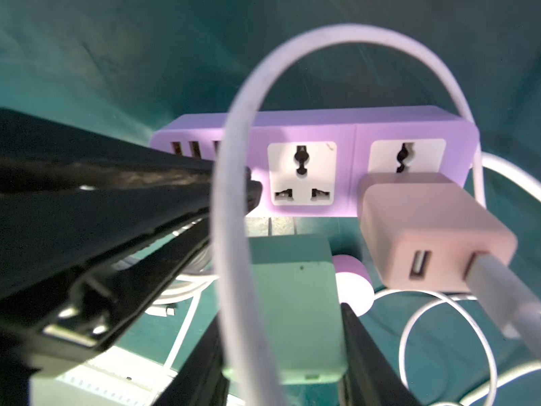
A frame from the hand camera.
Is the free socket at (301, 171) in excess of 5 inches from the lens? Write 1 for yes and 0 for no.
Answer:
0
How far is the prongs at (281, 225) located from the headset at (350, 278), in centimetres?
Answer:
6.1 centimetres.
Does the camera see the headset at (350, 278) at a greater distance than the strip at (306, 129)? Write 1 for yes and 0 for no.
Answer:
1
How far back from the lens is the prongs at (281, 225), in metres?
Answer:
0.173 metres.
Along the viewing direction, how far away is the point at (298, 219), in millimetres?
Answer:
169 millimetres.
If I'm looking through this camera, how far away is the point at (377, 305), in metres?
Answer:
0.204 metres.
